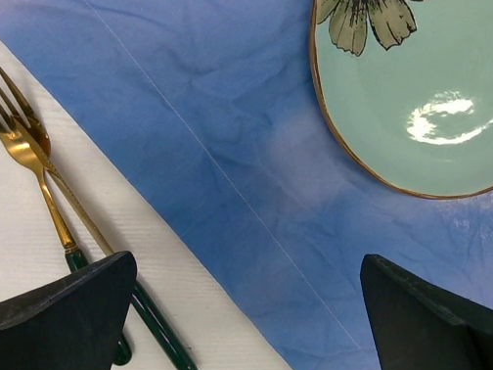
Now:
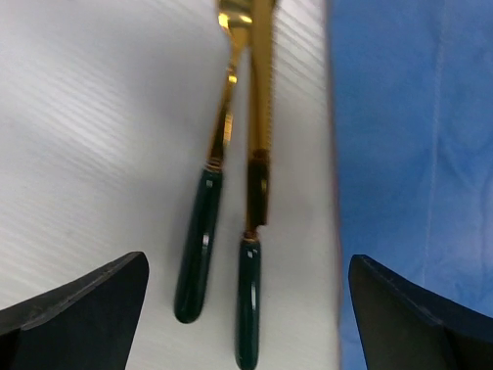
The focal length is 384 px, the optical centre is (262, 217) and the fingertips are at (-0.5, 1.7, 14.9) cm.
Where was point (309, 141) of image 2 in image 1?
[121, 197]
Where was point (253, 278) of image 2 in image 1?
[154, 318]
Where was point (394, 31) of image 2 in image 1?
[125, 105]
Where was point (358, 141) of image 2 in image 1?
[150, 180]
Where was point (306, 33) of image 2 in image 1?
[74, 139]
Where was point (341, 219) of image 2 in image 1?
[180, 235]
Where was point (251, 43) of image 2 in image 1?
[45, 165]
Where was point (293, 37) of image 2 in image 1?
[69, 145]
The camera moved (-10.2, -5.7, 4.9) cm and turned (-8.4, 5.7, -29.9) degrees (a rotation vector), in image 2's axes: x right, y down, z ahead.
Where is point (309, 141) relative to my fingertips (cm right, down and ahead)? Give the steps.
Match in image 1: (121, 197)
Lens distortion: small
With the camera's turn undone = (121, 197) rotated by (8.4, -5.7, 29.9) degrees = (118, 57)
Parallax in x = 118 - 309 = -191 px
Pixels from centre = 118 - 262 = -144 px
Depth = (focal length * move right - pixels from centre * move ahead) / parallax = (384 * (-10.2) - (-144) * 4.9) / (-191) = (-3916.8 - (-705.6)) / (-191) = -3211.2 / (-191) = 16.8 cm
Right of the camera = (x - centre x) * depth / focal length = (309 - 262) * 16.8 / 384 = 2.1 cm
Down from the camera = (y - centre y) * depth / focal length = (141 - 217) * 16.8 / 384 = -3.3 cm
From the fingertips = (right, down, depth) - fingertips = (2.1, -3.3, 16.8) - (-0.5, 1.7, 14.9) = (2.6, -5.0, 1.9) cm
Between the fingers? no
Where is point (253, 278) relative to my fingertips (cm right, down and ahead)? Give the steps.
Match in image 1: (154, 318)
Lens distortion: small
With the camera's turn undone = (154, 318) rotated by (8.4, -5.7, 29.9) degrees = (92, 187)
Parallax in x = 92 - 253 = -161 px
Pixels from centre = 92 - 262 = -170 px
Depth = (focal length * move right - pixels from centre * move ahead) / parallax = (384 * (-10.2) - (-170) * 4.9) / (-161) = (-3916.8 - (-833)) / (-161) = -3083.8 / (-161) = 19.2 cm
Right of the camera = (x - centre x) * depth / focal length = (253 - 262) * 19.2 / 384 = -0.4 cm
Down from the camera = (y - centre y) * depth / focal length = (278 - 217) * 19.2 / 384 = 3.1 cm
From the fingertips = (right, down, depth) - fingertips = (-0.4, 3.1, 19.2) - (-0.5, 1.7, 14.9) = (0.1, 1.4, 4.3) cm
Between the fingers? no
